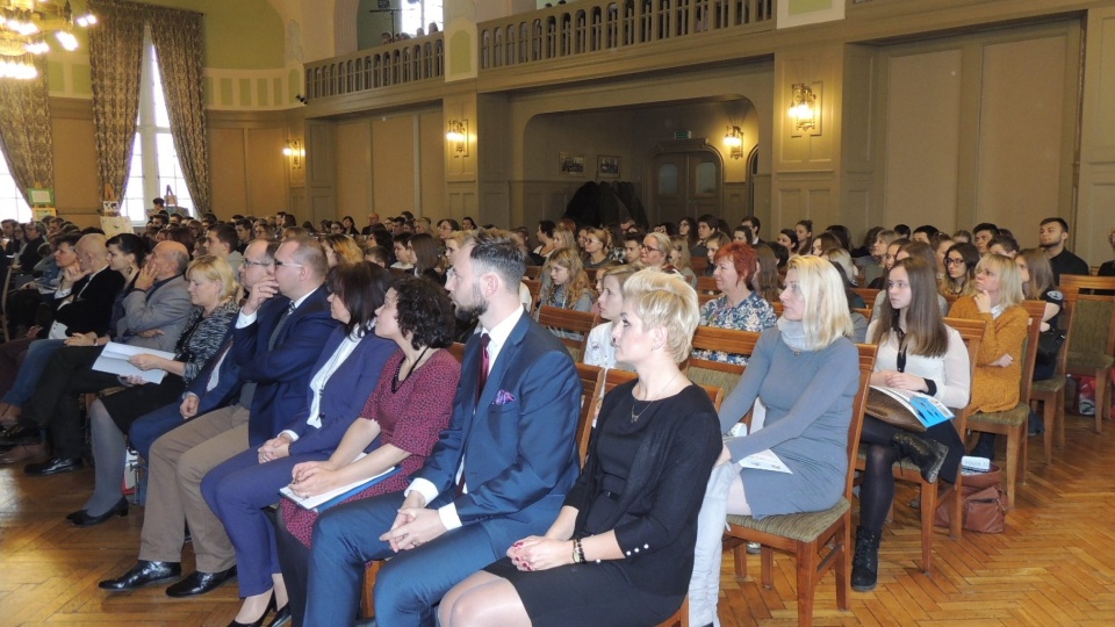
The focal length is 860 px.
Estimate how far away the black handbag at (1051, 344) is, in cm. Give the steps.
Opposite edges: (1060, 329), (1045, 363)
Real size: about 20.6 cm
Size in the image = sqrt((1060 - 1045)^2 + (363 - 329)^2) = 37 px
Depth = focal length * real size / size in the image = 860 * 20.6 / 37 = 478.8 cm
